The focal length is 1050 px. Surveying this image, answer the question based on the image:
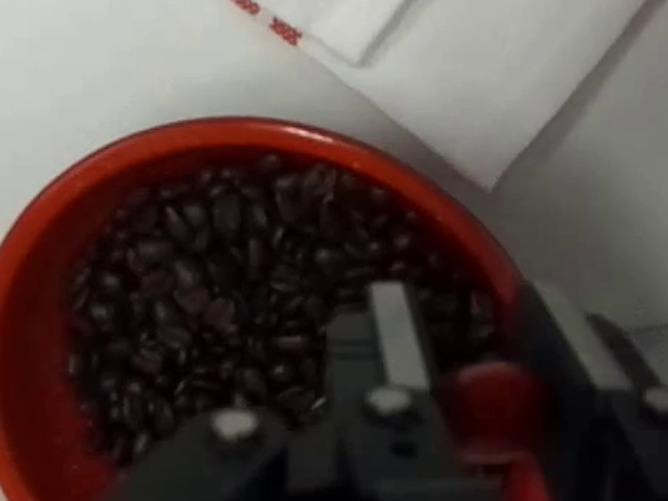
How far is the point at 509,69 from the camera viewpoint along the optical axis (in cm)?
29.0

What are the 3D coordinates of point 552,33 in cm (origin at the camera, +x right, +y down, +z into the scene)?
(5.8, -5.8, 28.5)

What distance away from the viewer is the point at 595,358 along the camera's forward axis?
144 mm

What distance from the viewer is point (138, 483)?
0.11 metres

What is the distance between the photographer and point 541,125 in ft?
0.96

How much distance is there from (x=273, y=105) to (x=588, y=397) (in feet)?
0.63

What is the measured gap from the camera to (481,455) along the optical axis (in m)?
0.15

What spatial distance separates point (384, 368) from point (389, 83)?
0.547ft

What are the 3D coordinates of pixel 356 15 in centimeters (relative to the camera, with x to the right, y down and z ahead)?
(0.6, -6.5, 29.0)

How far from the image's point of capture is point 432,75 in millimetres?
294

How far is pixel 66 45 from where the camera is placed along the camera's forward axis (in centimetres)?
31.7

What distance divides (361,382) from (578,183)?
7.02 inches

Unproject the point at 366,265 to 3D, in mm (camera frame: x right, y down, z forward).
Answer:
(8, 4, 262)

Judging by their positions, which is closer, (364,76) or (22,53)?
(364,76)

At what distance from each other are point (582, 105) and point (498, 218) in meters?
0.04

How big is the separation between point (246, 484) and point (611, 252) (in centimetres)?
21.8

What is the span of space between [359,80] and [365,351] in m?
0.16

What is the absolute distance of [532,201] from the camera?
30.8cm

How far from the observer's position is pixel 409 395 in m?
0.13
